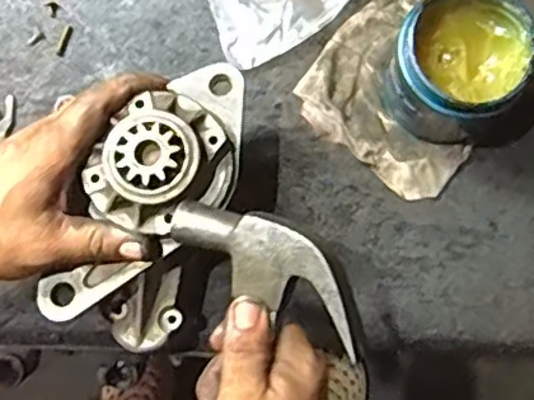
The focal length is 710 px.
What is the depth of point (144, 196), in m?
0.428
